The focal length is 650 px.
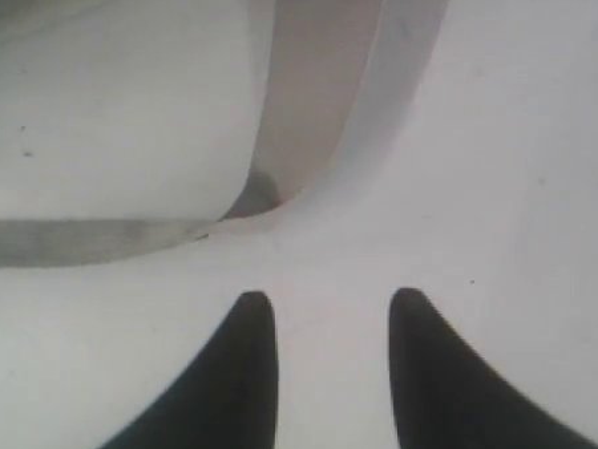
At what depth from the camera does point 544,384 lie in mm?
239

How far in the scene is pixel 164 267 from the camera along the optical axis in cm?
24.8

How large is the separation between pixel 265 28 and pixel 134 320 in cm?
11.9

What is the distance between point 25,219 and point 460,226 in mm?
162

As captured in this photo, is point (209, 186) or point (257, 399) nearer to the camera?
point (257, 399)

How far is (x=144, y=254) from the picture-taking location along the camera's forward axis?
246 millimetres

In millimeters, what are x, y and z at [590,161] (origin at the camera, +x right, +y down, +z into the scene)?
(101, -22, 226)

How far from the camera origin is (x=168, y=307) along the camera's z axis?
0.820 ft

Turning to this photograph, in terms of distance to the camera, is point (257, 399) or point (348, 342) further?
point (348, 342)

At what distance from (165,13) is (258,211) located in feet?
0.26

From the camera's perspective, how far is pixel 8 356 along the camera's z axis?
0.26 m

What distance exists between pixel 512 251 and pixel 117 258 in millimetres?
144

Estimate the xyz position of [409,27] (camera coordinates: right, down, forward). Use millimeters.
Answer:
(39, -69, 225)

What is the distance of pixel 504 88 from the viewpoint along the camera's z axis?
225 mm

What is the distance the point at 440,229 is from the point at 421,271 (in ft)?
0.06

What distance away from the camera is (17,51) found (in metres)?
0.24

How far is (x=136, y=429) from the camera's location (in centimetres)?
7.9

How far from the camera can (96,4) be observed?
236mm

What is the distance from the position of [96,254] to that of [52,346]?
0.04 meters

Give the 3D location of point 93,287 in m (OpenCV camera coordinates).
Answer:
(-0.077, 0.024, 0.252)
